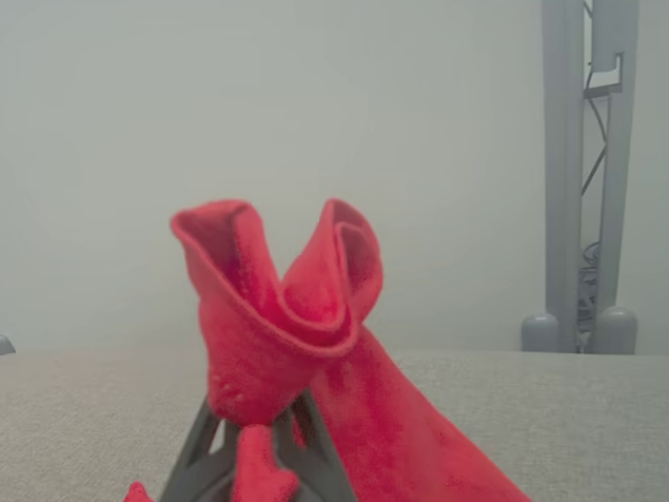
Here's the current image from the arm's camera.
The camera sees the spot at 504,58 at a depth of 55 cm.
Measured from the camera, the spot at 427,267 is 66 cm away.
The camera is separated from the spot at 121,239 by 77 cm.
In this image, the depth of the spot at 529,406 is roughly 31 cm.
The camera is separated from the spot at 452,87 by 57 cm.
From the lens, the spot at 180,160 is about 69 cm away.
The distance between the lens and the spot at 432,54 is 57 cm.
